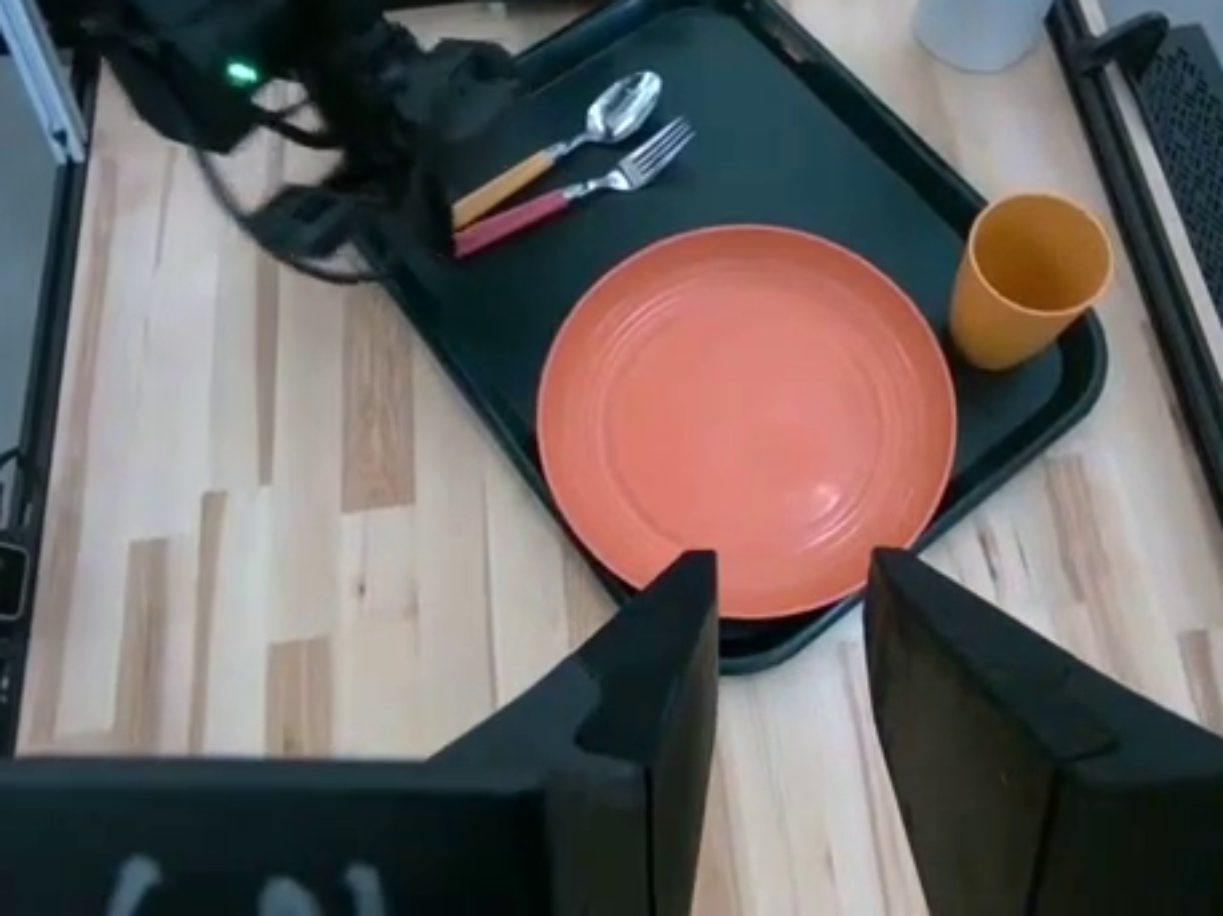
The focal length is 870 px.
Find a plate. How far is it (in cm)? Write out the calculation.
Location: (743, 383)
Edges: (550, 351), (944, 486)
Size in the image = sqrt((944 - 550)^2 + (486 - 351)^2) = 416 px
Actual size: about 25.5 cm
Distance from the camera = focal length * actual size / size in the image = 870 * 25.5 / 416 = 53.3 cm
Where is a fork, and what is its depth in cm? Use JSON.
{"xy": [650, 158], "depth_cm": 62.8}
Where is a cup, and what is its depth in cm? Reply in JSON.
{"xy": [1034, 273], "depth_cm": 53.5}
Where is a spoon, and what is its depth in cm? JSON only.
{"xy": [620, 110], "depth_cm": 64.2}
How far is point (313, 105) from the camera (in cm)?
46.1
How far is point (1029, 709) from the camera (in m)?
0.07
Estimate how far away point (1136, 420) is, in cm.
56.0
